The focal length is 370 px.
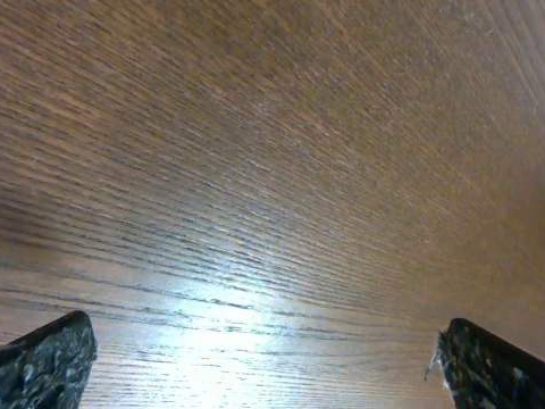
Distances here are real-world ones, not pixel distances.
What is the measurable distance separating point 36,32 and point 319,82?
0.079 m

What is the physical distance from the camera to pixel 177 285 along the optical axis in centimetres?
12.6

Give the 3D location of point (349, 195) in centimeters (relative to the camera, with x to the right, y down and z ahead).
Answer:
(3.1, -0.3, 14.9)

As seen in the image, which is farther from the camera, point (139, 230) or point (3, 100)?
point (139, 230)

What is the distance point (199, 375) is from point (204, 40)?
0.123 m

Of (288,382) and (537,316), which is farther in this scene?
(537,316)

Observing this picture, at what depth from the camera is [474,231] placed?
206mm

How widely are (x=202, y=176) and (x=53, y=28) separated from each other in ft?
0.173

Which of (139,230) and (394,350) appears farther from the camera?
(394,350)

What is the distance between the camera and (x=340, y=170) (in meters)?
0.141

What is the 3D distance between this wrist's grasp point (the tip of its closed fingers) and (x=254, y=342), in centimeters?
6.6

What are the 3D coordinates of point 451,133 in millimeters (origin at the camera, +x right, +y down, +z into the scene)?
(80, -32, 164)

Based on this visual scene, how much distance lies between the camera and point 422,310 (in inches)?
8.38

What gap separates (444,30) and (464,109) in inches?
1.54

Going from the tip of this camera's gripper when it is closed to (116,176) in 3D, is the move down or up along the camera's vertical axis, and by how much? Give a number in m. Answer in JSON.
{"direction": "up", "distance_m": 0.042}

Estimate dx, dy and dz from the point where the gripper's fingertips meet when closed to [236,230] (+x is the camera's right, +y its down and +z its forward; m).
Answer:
(-0.012, -0.025, 0.034)

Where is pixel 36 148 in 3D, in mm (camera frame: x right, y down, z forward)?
(-58, -14, 91)

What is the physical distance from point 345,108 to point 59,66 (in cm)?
8.8

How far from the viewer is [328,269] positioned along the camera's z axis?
16.0cm

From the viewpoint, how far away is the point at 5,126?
8.7 cm

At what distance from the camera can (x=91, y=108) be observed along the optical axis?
9.4cm

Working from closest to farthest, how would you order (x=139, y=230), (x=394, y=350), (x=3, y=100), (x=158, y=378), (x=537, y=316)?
1. (x=3, y=100)
2. (x=139, y=230)
3. (x=158, y=378)
4. (x=394, y=350)
5. (x=537, y=316)

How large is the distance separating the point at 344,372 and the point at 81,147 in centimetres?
17.2

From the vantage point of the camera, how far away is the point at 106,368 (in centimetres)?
12.6

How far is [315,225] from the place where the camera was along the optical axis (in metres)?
0.146

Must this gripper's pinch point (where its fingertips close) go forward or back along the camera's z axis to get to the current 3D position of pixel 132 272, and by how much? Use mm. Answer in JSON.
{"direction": "forward", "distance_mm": 21}

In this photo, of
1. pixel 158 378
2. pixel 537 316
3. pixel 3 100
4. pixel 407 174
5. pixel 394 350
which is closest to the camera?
pixel 3 100
